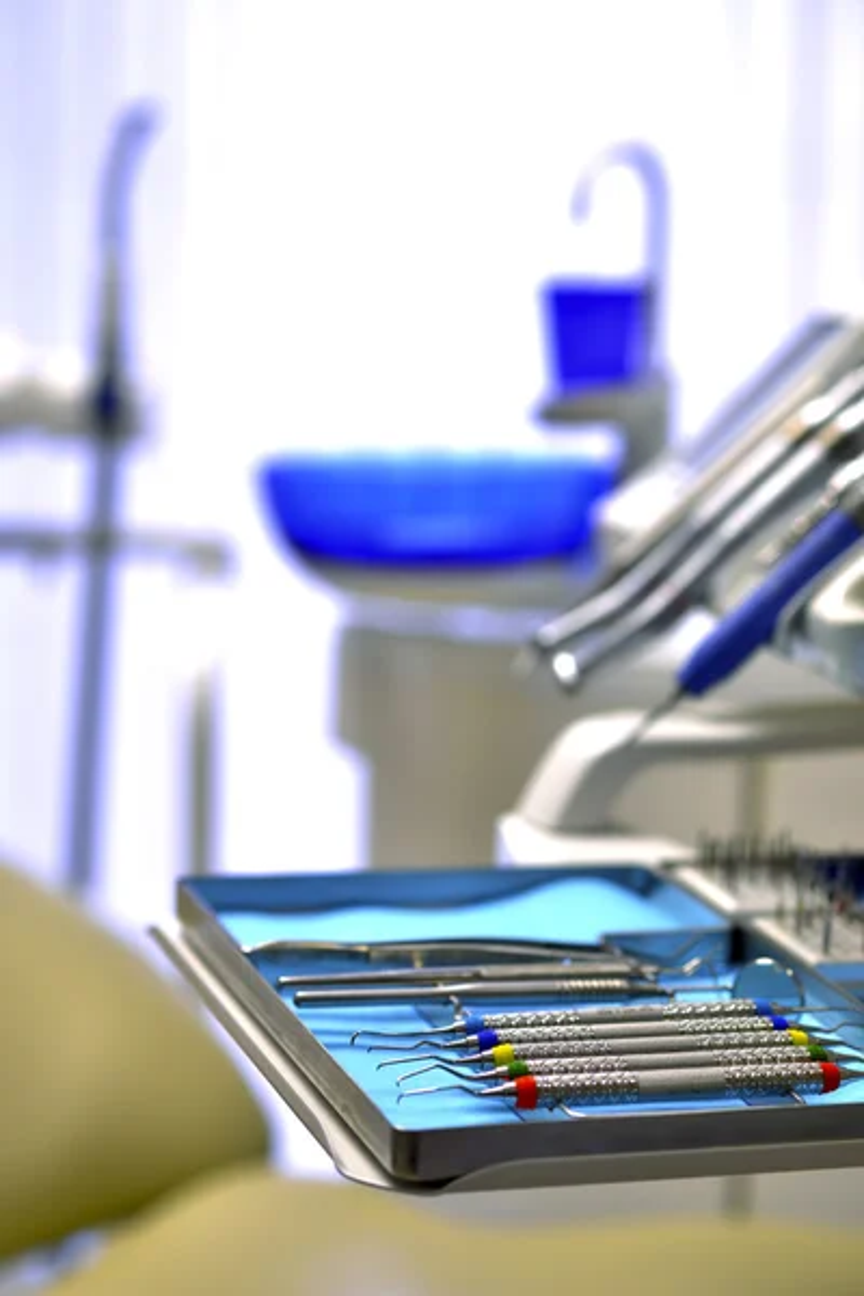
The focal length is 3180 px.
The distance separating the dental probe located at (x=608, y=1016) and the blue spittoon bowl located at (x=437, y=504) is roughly 3.5 ft.
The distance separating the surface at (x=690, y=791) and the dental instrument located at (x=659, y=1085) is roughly 3.3 ft.
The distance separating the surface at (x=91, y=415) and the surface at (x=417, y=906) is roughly 5.2 ft.
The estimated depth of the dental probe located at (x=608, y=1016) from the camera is 3.6 ft.
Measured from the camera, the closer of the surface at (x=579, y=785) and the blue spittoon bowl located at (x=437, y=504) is the surface at (x=579, y=785).
